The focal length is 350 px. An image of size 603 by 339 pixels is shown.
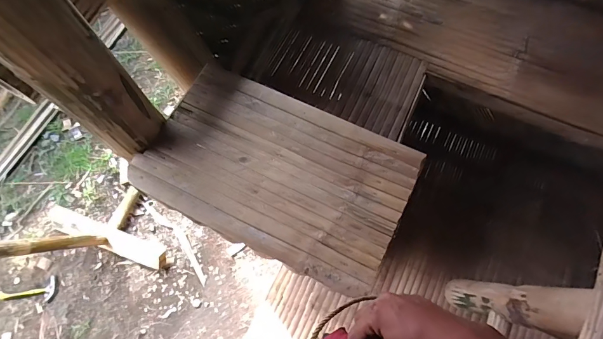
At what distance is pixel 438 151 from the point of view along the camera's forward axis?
1437 mm

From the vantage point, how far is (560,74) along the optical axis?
3.412 feet

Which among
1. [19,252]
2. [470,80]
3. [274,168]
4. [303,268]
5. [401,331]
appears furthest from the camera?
[19,252]

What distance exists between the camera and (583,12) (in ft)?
3.527

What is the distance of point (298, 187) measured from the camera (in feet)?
1.964

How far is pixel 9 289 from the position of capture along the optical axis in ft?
5.265

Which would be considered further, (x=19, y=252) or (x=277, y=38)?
(x=19, y=252)

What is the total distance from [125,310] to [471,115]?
1.676 metres

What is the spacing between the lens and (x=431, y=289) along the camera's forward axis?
4.099ft

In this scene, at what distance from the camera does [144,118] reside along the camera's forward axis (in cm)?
58.4

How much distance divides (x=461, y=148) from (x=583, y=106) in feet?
1.513

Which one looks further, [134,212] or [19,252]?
[134,212]

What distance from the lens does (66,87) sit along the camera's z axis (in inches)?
17.46

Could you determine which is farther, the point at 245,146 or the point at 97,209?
the point at 97,209

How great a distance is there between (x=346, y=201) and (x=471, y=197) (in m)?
0.979

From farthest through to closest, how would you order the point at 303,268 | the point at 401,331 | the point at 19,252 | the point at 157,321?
the point at 157,321 → the point at 19,252 → the point at 303,268 → the point at 401,331

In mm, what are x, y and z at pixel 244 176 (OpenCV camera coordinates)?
(-100, 12, 612)

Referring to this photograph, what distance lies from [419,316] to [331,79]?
0.797m

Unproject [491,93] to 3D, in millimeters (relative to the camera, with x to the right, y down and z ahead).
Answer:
(532, -214, 988)

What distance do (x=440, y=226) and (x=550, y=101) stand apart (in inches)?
22.39

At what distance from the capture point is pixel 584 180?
124.6cm

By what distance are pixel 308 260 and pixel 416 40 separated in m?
0.816

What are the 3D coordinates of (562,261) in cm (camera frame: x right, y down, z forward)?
(90.6, 31.8, 122.4)
